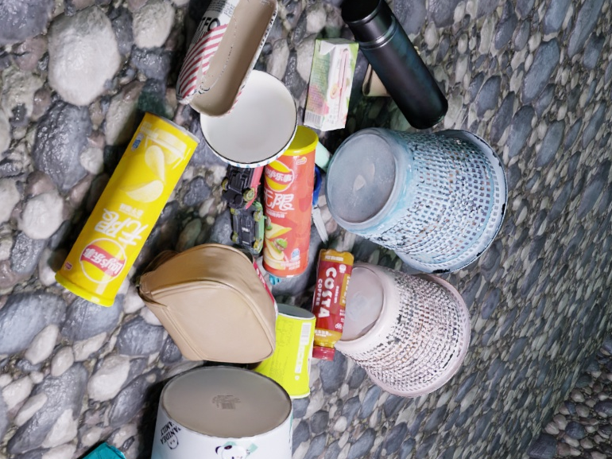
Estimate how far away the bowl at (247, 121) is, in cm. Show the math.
Opposite edges: (214, 153), (290, 92)
Real size across the view ≈ 11.8 cm
Apparent size = sqrt((290 - 214)^2 + (153 - 92)^2) = 97 px
Focal length ≈ 730 px
Distance = focal length * real size / apparent size = 730 * 11.8 / 97 = 88.8 cm
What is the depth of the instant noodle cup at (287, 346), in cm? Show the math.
Opposite edges: (308, 311), (282, 387)
Real size across the view ≈ 12.5 cm
Apparent size = sqrt((308 - 282)^2 + (387 - 311)^2) = 80 px
Distance = focal length * real size / apparent size = 730 * 12.5 / 80 = 114.1 cm
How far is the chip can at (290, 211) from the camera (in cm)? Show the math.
Opposite edges: (298, 125), (285, 278)
Real size across the view ≈ 21.2 cm
Apparent size = sqrt((298 - 285)^2 + (278 - 125)^2) = 154 px
Distance = focal length * real size / apparent size = 730 * 21.2 / 154 = 100.5 cm
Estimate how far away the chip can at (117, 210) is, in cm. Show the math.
Opposite edges: (175, 123), (79, 297)
Real size across the view ≈ 22.0 cm
Apparent size = sqrt((175 - 79)^2 + (297 - 123)^2) = 199 px
Distance = focal length * real size / apparent size = 730 * 22.0 / 199 = 80.7 cm
